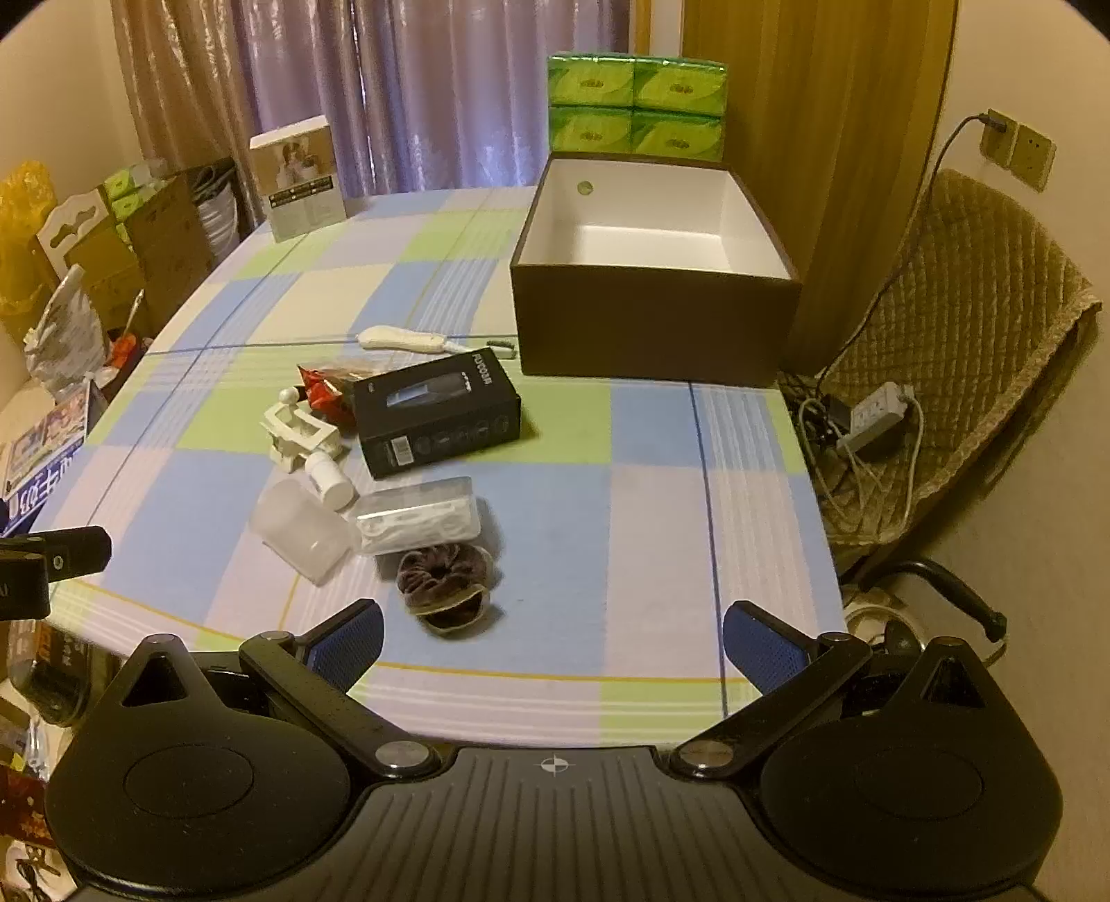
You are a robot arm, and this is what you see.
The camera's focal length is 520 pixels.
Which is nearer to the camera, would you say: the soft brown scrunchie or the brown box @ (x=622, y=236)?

Pretty sure it's the soft brown scrunchie.

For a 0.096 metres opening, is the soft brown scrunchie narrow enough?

yes

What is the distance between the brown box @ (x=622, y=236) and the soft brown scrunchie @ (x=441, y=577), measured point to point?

Just about 0.557 metres.

